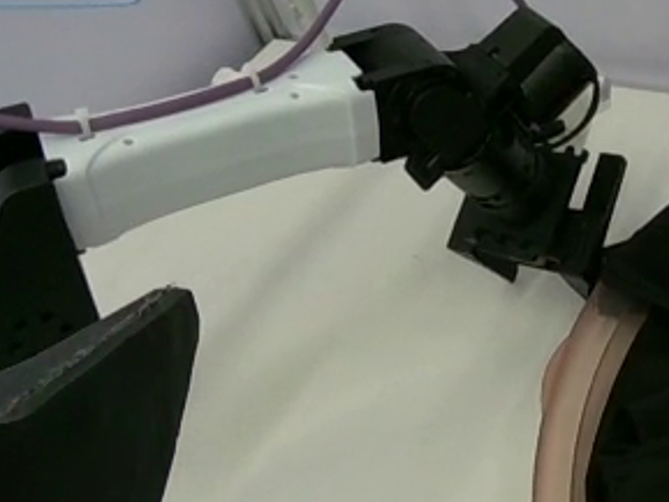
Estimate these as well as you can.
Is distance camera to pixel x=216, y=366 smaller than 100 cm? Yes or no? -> Yes
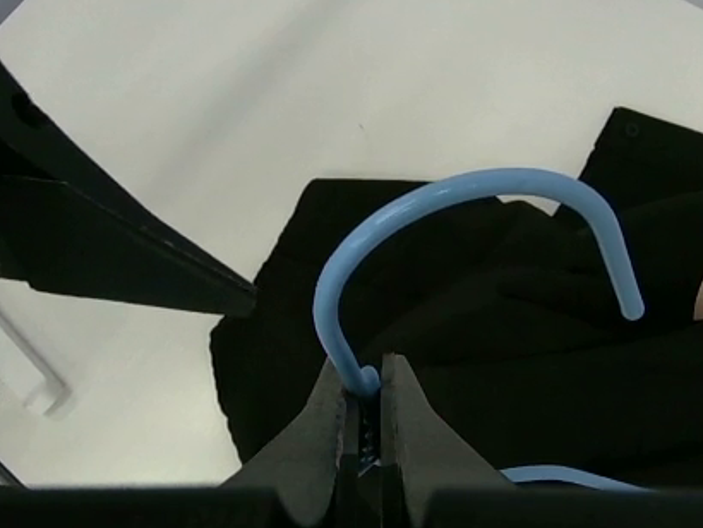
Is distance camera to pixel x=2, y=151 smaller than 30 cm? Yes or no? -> Yes
